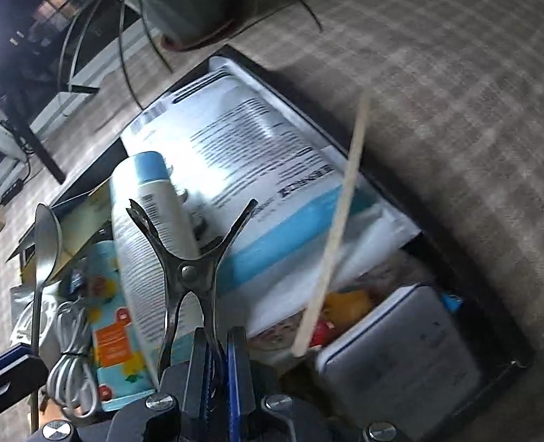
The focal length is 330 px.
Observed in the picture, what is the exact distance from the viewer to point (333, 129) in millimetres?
213

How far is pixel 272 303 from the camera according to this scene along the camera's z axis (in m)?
0.169

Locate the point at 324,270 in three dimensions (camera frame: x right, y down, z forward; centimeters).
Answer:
(2.8, 2.5, 16.8)

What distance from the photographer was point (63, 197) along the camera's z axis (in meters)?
0.305

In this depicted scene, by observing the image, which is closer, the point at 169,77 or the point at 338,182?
the point at 338,182

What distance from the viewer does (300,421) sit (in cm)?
7.0

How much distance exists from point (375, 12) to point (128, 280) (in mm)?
385

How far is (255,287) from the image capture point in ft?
0.576

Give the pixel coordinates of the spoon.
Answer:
(46, 244)

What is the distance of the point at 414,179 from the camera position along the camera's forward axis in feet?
0.770

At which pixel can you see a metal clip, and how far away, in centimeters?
[188,273], 13.2 centimeters

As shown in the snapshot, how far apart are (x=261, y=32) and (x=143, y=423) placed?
0.421 m

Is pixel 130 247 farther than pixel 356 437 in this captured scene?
Yes

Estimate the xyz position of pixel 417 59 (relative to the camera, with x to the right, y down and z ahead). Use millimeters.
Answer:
(153, -161, 282)

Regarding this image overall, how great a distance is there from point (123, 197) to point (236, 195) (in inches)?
2.77

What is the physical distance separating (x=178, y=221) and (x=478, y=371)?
0.179 meters

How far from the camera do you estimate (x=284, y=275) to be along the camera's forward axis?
0.572 feet

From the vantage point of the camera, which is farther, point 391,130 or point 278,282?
point 391,130

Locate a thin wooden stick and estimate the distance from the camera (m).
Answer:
(336, 228), 0.175 m

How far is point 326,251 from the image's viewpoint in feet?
0.566
